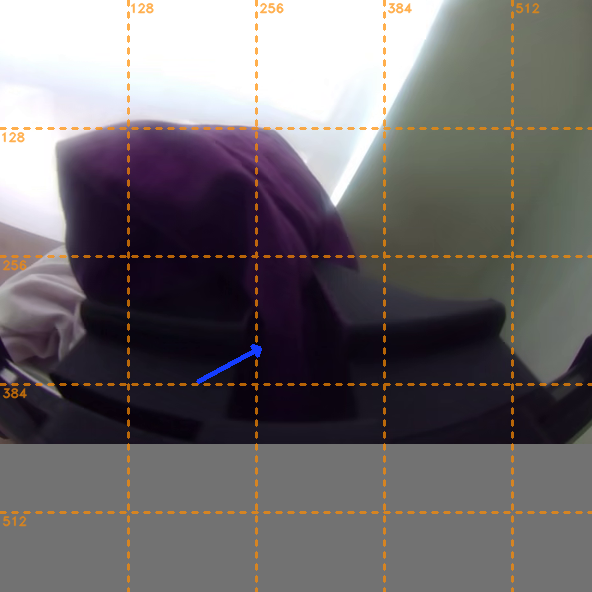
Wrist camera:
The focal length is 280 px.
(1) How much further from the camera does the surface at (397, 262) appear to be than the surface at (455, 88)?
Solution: Depth difference is 174 mm.
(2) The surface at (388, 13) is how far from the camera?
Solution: About 383 mm.
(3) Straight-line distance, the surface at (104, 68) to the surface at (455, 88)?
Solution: Estimated: 667 mm.
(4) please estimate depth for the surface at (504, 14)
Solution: About 338 mm from the camera.
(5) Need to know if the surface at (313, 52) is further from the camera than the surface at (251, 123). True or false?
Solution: False
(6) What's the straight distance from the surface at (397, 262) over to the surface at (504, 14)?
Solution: approx 614 mm
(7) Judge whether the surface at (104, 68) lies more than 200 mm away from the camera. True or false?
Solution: True
